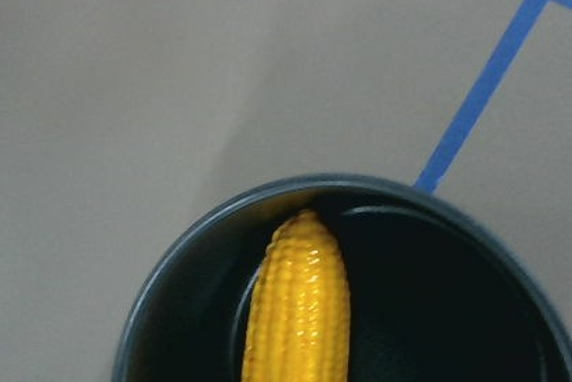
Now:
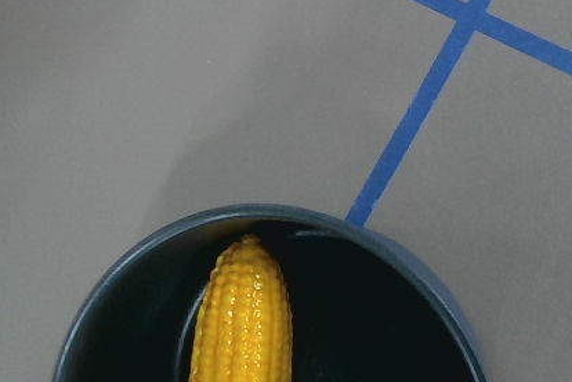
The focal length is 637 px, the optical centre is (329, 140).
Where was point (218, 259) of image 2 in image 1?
[275, 234]
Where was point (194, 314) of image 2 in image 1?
[250, 290]
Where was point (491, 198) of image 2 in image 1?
[563, 175]
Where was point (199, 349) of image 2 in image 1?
[254, 325]
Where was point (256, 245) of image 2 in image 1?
[313, 220]
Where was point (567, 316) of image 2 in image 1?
out of view
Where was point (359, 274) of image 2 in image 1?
[424, 252]
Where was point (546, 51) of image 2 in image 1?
out of view
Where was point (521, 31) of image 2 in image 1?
out of view
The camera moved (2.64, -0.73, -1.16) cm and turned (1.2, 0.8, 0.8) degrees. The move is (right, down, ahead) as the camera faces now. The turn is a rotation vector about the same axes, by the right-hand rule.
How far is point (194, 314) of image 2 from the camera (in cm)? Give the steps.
Same point in image 1: (250, 290)
Lens distortion: small
With the camera's turn undone = (250, 290) rotated by (-1.2, -0.8, -0.8) degrees = (243, 306)
Disparity in x = 243 - 194 = 49 px
Pixels from centre = 243 - 329 = -86 px
Depth = (focal length · move right - pixels from centre · move ahead) / disparity = (637 · 2.64 - (-86) · (-1.16)) / 49 = (1681.68 - 99.76) / 49 = 1581.92 / 49 = 32.3 cm
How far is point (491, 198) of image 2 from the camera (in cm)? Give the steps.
Same point in image 1: (563, 175)
Lens distortion: small
With the camera's turn undone = (563, 175) rotated by (-1.2, -0.8, -0.8) degrees = (554, 185)
Disparity in x = 554 - 491 = 63 px
Pixels from centre = 554 - 329 = 225 px
Depth = (focal length · move right - pixels from centre · move ahead) / disparity = (637 · 2.64 - 225 · (-1.16)) / 63 = (1681.68 - (-261)) / 63 = 1942.68 / 63 = 30.8 cm
